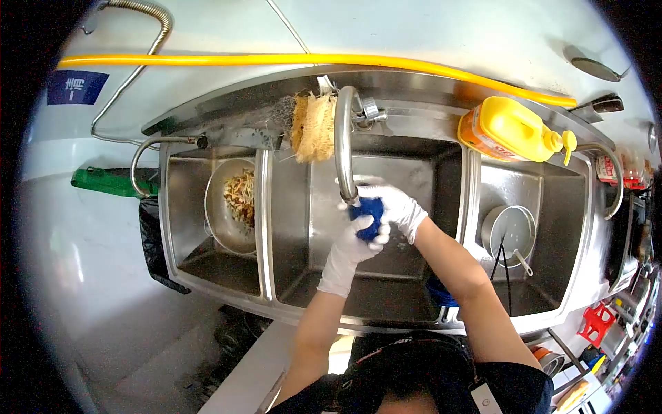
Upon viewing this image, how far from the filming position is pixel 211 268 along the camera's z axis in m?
0.73

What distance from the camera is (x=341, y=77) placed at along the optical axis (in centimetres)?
37.9

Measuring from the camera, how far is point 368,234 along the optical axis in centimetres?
37.5

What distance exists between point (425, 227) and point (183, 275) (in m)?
0.94

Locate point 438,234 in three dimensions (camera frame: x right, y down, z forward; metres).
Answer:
(0.168, 0.030, 0.353)

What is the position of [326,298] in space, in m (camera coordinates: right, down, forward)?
(-0.033, 0.150, 0.376)

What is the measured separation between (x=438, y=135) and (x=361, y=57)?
0.24 m

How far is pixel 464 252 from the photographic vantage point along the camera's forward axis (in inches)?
12.67

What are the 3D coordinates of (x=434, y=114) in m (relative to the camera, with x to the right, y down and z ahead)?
(0.199, -0.230, 0.398)

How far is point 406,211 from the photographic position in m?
0.39

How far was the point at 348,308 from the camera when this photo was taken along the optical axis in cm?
54.5

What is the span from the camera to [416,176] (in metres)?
0.70

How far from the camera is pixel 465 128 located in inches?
13.69

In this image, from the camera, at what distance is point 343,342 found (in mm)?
1011
